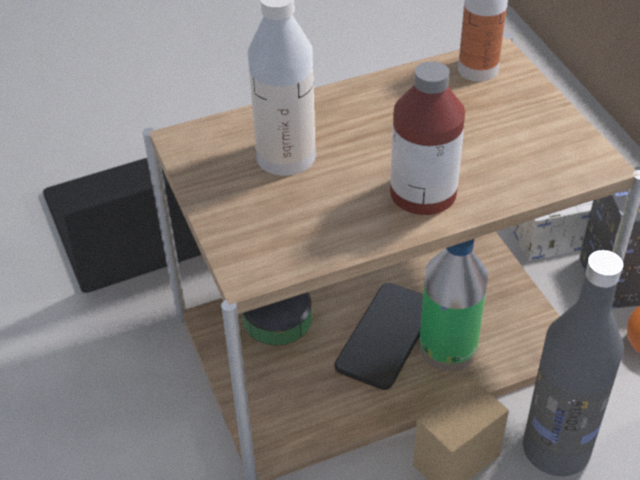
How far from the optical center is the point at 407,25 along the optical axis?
1725 millimetres

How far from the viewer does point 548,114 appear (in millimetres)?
1067

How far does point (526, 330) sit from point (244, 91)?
63.0cm

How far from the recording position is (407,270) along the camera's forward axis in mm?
1305

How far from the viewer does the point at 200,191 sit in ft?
3.26

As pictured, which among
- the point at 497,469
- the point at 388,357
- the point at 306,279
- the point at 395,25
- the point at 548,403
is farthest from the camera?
the point at 395,25

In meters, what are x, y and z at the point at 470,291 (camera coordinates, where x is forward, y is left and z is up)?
(1.097, -0.163, -0.056)

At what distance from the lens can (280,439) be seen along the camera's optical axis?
1.13 meters

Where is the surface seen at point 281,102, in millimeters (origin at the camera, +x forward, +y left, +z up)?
(942, 36, 128)

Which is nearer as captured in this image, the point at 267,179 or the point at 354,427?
the point at 267,179

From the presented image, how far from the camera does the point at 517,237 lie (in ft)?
4.45

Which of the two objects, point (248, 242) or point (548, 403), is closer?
point (248, 242)

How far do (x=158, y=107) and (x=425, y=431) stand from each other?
0.76 meters

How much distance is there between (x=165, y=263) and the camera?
132.9 cm

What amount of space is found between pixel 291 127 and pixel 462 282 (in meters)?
0.27

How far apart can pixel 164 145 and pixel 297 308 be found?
284 mm

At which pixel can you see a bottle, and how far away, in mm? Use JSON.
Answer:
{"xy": [282, 91], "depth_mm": 933}

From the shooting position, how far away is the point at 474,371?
3.902 ft
